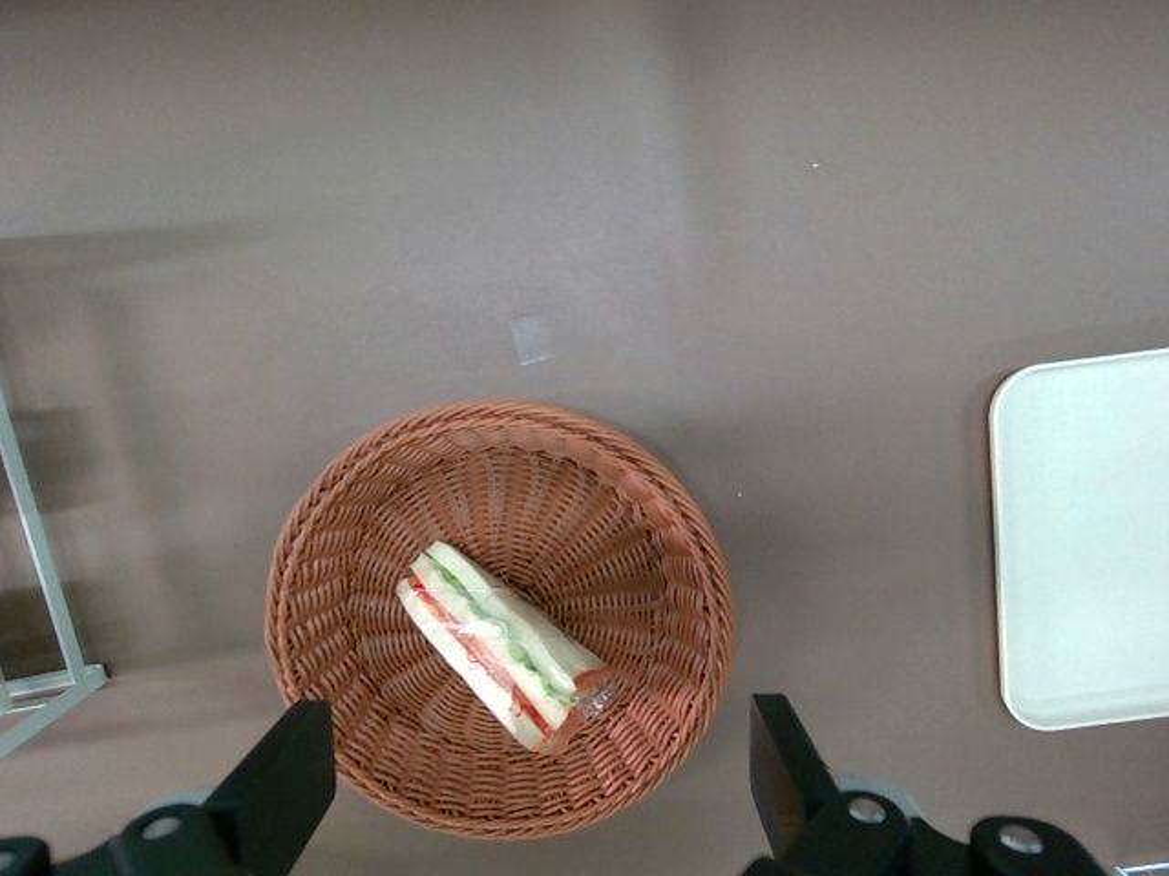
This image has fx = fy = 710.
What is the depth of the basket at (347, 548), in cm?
45.2
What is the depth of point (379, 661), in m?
0.487
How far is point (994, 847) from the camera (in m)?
0.095
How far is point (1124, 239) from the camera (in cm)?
46.0
